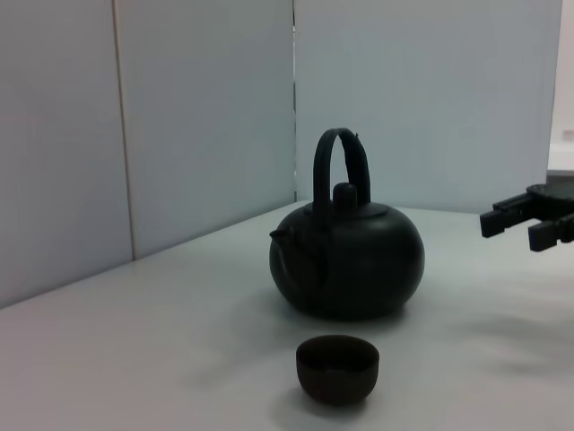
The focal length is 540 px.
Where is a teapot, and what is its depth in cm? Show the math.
Pixel: (347, 253)
Endpoints: (272, 276), (385, 205)
Size in the image = sqrt((385 - 272)^2 + (276 - 205)^2) = 133 px
Physical size ≈ 11.3 cm
Distance from the camera = focal length * physical size / size in the image = 540 * 11.3 / 133 = 45.9 cm
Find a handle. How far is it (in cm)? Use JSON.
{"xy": [355, 157], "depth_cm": 49.1}
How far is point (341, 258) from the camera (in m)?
0.424
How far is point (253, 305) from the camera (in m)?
0.496
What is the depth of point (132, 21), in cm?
60.5
